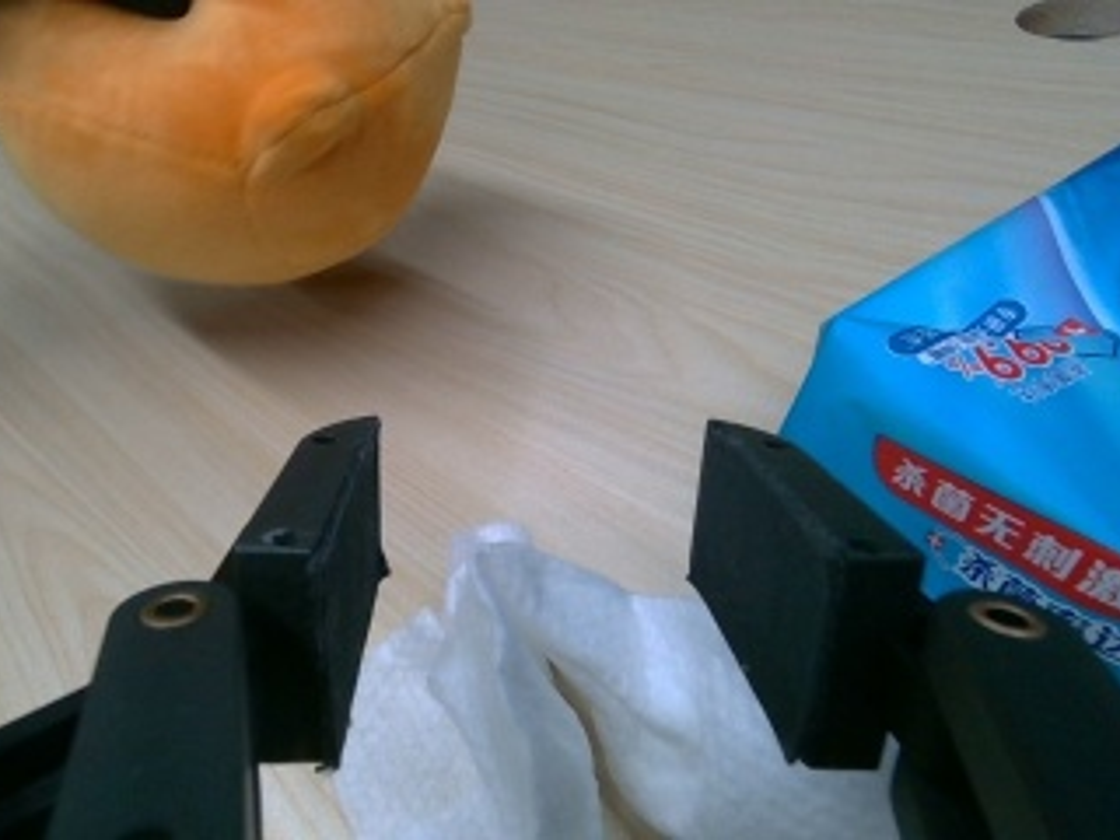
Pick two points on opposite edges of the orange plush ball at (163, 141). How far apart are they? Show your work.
Actual size ≈ 12.6 cm
Edge pixels: (1, 141), (435, 141)
Apparent size = 435 − 1 = 434 px
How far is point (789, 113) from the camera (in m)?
0.326
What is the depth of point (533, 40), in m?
0.445
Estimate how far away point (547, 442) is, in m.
0.223
